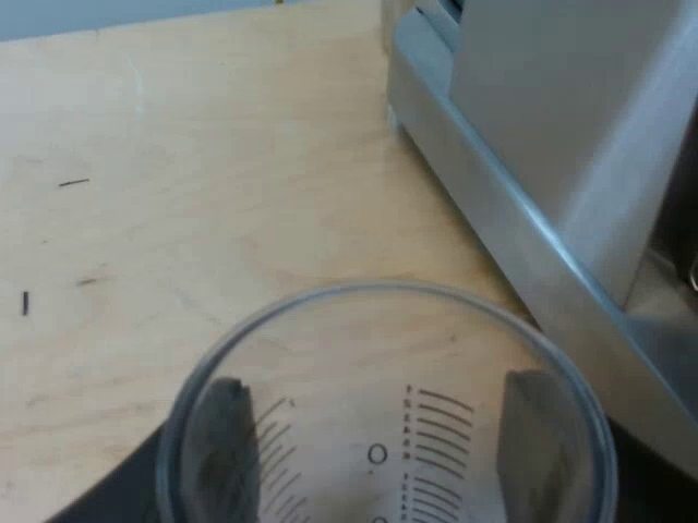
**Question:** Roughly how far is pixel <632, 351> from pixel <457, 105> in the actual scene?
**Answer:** 118 mm

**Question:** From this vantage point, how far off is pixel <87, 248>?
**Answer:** 264 mm

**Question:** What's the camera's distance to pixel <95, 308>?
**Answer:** 243 mm

